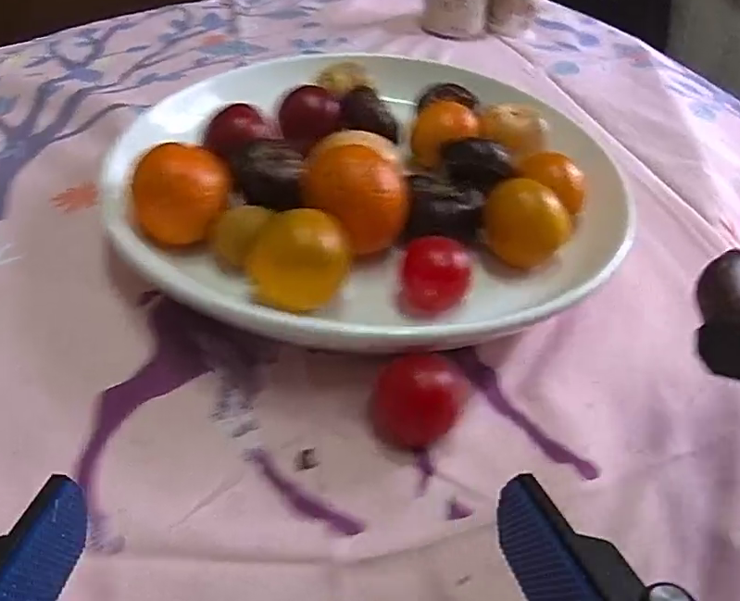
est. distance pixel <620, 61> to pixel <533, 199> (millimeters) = 374
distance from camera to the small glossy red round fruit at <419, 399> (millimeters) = 175
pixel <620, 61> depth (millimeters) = 493
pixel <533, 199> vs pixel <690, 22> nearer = pixel <533, 199>
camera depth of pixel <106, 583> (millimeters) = 140
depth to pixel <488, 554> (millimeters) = 160
